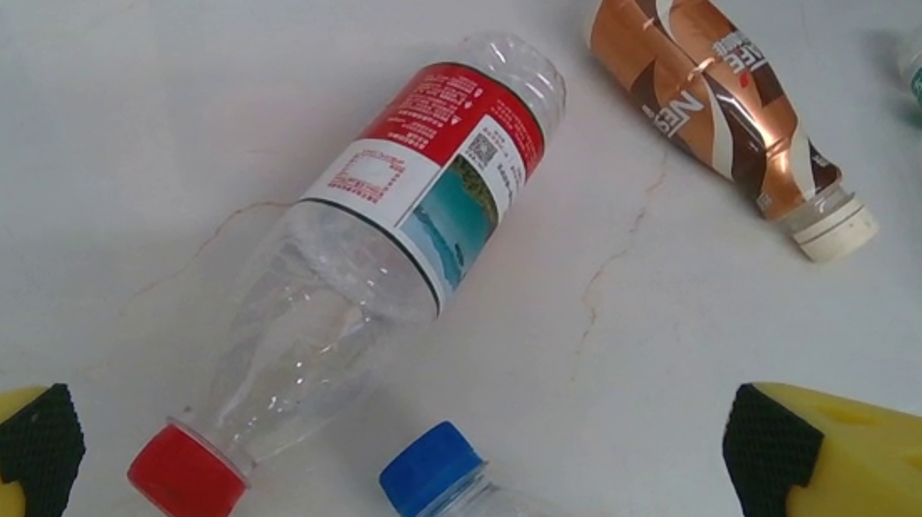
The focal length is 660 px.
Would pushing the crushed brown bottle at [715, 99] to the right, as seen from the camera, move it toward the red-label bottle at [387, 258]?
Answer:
No
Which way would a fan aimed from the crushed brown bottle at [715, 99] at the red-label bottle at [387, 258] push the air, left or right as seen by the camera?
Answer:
Left
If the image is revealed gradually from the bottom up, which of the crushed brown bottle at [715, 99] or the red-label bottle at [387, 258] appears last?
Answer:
The crushed brown bottle
